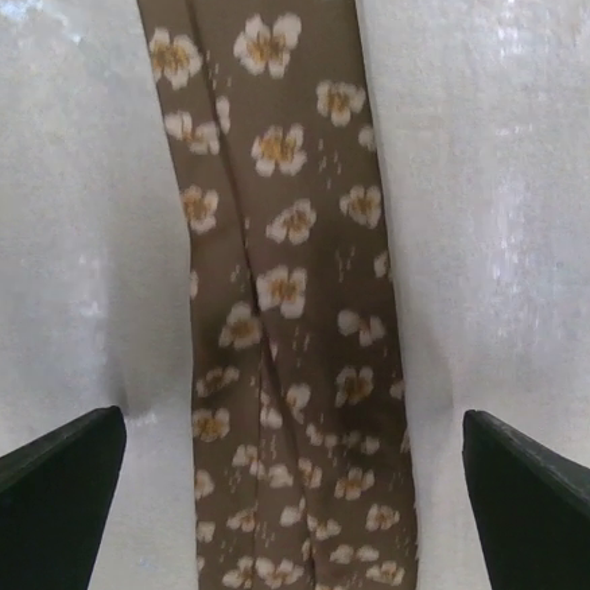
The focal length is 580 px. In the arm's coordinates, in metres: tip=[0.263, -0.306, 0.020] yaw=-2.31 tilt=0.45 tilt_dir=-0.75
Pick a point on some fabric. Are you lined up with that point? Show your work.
Fabric: pixel (302, 457)
Going straight down, the gripper lands at: (291, 418)
Error right in the image ≈ 0.003 m
Error up in the image ≈ -0.012 m
Image right, in the arm's axes = (cos(yaw), sin(yaw)) = (cos(-2.31), sin(-2.31)) = (-0.674, -0.739)
Image up, in the arm's axes = (-sin(yaw), cos(yaw)) = (0.739, -0.674)
Move = error right × image right + error up × image up = 0.003 × (-0.674, -0.739) + (-0.012) × (0.739, -0.674) = (-0.011, 0.006) m
Goal = tip + move = (0.263, -0.306) + (-0.011, 0.006) = (0.252, -0.300) m
Distance to move = √((-0.011)² + 0.006²) = 0.013 m
Lined up (within 0.02 m)? 0.013 < 0.02, so yes
